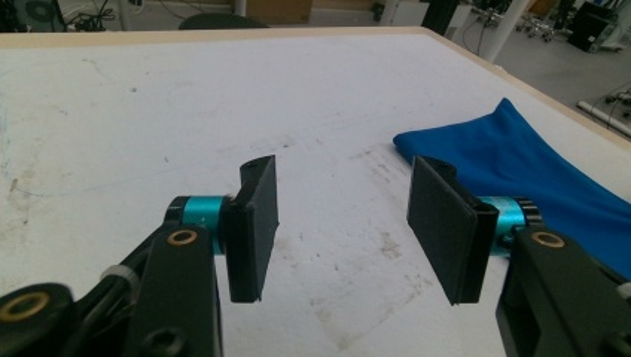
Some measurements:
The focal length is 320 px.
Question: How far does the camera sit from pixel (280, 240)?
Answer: Roughly 0.209 metres

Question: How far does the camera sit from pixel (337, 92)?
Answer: Roughly 0.366 metres

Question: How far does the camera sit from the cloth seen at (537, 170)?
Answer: Roughly 0.329 metres

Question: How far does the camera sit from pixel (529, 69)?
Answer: Roughly 2.644 metres

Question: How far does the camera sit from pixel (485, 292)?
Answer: Roughly 0.213 metres

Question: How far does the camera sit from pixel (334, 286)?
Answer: Roughly 0.194 metres

